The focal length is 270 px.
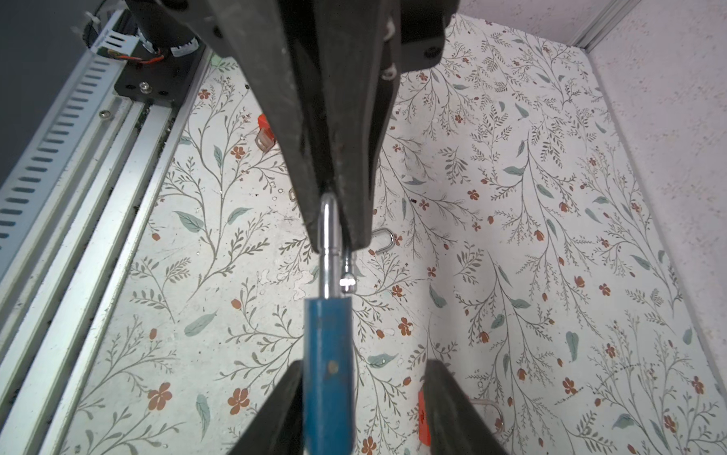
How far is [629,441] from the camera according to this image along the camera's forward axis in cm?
30.2

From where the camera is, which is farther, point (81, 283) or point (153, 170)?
point (153, 170)

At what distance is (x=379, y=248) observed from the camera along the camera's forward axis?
32.2 centimetres

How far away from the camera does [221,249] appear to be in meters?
0.287

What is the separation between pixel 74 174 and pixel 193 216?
0.122 m

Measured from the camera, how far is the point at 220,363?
0.253 meters

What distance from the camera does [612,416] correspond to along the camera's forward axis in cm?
30.8

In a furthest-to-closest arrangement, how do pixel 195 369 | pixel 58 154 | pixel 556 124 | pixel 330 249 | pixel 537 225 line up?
pixel 556 124
pixel 537 225
pixel 58 154
pixel 195 369
pixel 330 249

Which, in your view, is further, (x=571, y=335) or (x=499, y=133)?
(x=499, y=133)

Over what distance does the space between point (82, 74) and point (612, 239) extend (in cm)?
73.4

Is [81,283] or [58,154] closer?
[81,283]

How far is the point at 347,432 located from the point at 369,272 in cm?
24.0

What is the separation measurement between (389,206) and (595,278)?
0.302 m

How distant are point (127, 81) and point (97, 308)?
242 millimetres

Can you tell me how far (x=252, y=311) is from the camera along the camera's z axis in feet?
0.895

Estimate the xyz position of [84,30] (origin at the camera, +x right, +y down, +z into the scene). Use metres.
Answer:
(-0.354, -0.234, 0.345)

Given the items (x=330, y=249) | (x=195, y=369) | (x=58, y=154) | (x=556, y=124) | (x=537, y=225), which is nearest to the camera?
(x=330, y=249)

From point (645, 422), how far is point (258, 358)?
1.432 ft

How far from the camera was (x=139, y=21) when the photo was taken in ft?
0.981

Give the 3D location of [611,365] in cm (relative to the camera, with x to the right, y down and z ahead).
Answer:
(30.2, 15.7, 32.9)

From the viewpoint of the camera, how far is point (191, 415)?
23.7 centimetres

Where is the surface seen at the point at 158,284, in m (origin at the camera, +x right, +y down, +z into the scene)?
(-0.195, 0.051, 0.265)

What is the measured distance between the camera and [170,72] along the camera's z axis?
13.22 inches
